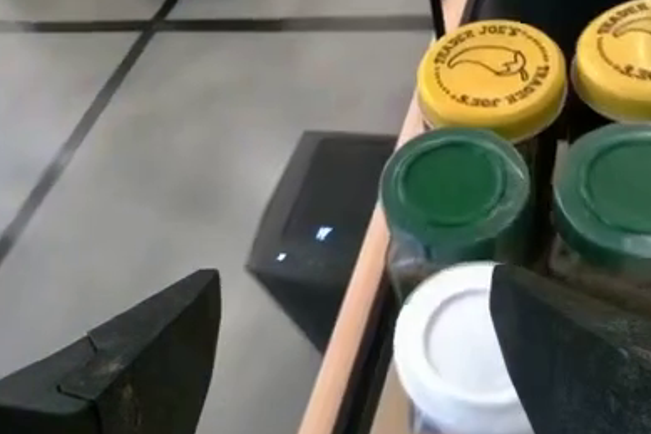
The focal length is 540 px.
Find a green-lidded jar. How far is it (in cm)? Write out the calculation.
Pixel: (457, 173)
Endpoints: (388, 225), (529, 176)
Apparent size = √((529 - 388)² + (225 - 176)²) = 149 px
Physical size ≈ 4.2 cm
Depth = focal length × physical size / apparent size = 540 × 4.2 / 149 = 15.2 cm
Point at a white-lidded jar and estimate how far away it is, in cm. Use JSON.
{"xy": [471, 428], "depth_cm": 12.4}
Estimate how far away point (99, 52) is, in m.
2.190
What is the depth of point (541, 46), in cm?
17.5
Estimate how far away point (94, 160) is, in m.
1.807
